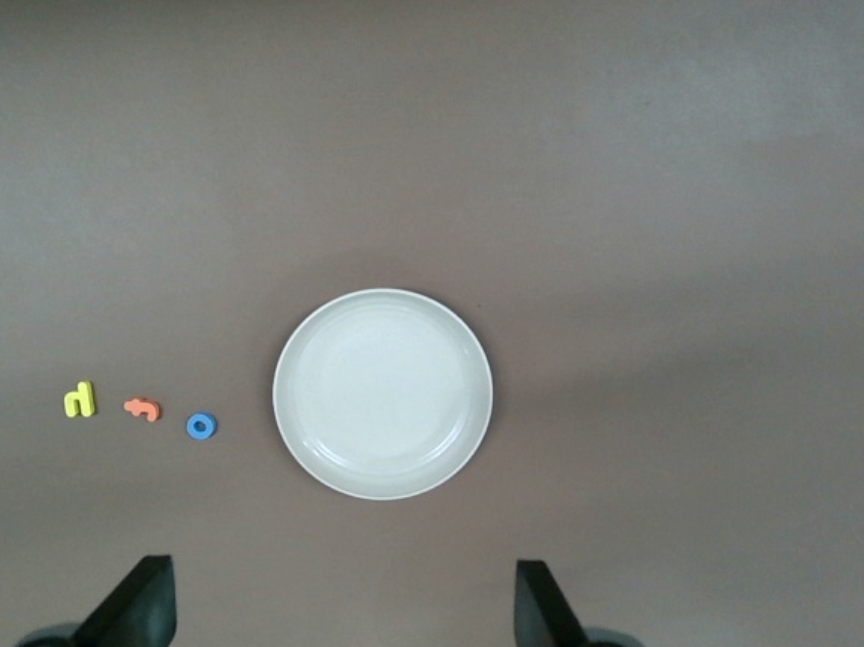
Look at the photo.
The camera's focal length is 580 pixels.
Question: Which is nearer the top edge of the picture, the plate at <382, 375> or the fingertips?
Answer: The plate at <382, 375> is nearer the top of the picture than the fingertips.

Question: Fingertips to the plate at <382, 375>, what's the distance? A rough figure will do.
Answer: It's 38 centimeters.

